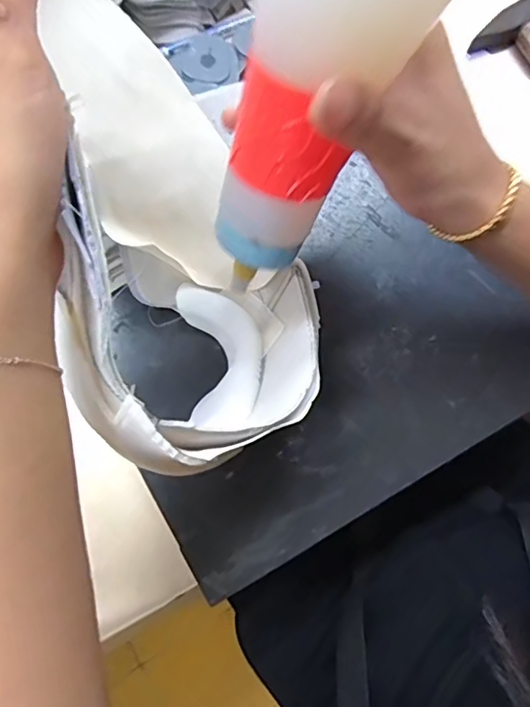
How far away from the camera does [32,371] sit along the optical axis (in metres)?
0.18

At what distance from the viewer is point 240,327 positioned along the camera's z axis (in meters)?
0.34

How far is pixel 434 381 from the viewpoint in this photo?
1.163 ft

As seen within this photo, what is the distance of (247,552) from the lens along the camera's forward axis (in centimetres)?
33.0

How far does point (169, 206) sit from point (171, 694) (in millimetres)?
1026

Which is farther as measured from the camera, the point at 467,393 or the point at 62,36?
the point at 467,393

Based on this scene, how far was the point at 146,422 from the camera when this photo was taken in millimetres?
198

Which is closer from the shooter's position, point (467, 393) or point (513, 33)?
point (467, 393)

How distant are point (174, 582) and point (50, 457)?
0.646 ft

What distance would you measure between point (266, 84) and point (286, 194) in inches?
1.72

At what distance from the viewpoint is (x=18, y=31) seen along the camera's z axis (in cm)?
17.9

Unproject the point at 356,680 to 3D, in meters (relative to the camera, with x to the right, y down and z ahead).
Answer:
(0.065, 0.233, 0.369)

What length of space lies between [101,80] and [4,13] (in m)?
0.11

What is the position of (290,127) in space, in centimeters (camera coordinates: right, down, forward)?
(1.0, -8.8, 21.0)

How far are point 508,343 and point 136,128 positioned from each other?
0.28 metres

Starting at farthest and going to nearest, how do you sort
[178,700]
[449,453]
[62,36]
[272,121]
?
[178,700] → [449,453] → [62,36] → [272,121]

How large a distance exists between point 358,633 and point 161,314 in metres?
0.27

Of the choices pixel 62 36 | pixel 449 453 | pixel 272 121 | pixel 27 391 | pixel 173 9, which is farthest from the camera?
pixel 173 9

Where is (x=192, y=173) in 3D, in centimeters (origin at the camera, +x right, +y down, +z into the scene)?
(-4.2, -10.5, 31.4)

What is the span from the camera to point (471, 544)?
38.2 centimetres

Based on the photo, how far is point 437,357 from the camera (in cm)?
35.8

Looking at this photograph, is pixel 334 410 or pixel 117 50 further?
pixel 334 410

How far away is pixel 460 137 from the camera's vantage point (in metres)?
0.23
